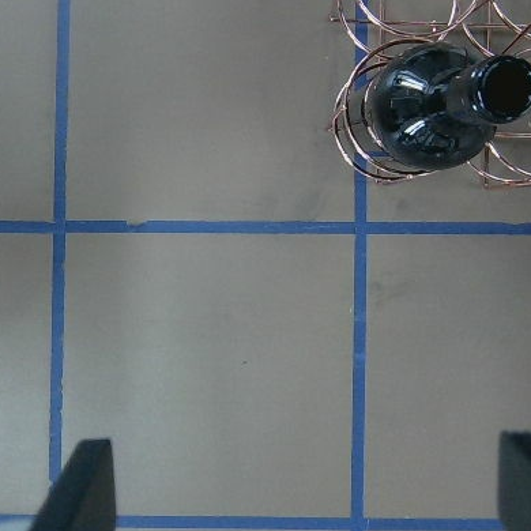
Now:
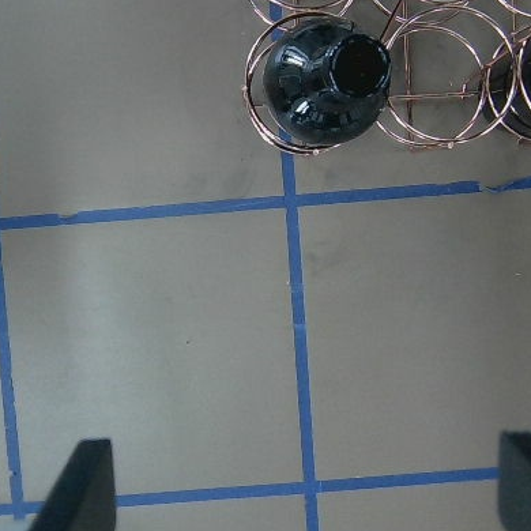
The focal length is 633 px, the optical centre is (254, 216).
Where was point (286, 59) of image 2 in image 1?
[399, 82]
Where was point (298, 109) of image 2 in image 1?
[408, 130]
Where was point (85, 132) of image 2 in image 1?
[160, 142]
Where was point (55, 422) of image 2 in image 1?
[101, 434]
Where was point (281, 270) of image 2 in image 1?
[345, 297]
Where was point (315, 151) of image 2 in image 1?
[390, 180]
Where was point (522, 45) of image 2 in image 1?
out of view
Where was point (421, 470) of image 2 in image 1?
[472, 516]
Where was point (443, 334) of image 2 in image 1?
[504, 376]
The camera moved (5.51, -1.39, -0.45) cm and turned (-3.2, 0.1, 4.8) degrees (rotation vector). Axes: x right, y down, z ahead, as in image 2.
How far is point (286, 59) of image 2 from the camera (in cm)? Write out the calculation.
Match in image 1: (399, 82)
Lens distortion: small
With the camera's turn undone = (399, 82) rotated by (3.2, -0.1, -4.8) degrees = (386, 33)
Shift in x = 386 - 286 = 100 px
Pixels from centre = 386 - 254 = 132 px
Depth = (focal length * move right - pixels from centre * move ahead) / shift = (633 * 5.51 - 132 * (-0.45)) / 100 = (3487.83 - (-59.4)) / 100 = 3547.23 / 100 = 35.5 cm
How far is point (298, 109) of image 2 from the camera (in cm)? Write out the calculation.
Match in image 1: (408, 130)
Lens distortion: small
With the camera's turn undone = (408, 130) rotated by (3.2, -0.1, -4.8) degrees = (399, 81)
Shift in x = 399 - 298 = 101 px
Pixels from centre = 399 - 254 = 145 px
Depth = (focal length * move right - pixels from centre * move ahead) / shift = (633 * 5.51 - 145 * (-0.45)) / 101 = (3487.83 - (-65.25)) / 101 = 3553.08 / 101 = 35.2 cm
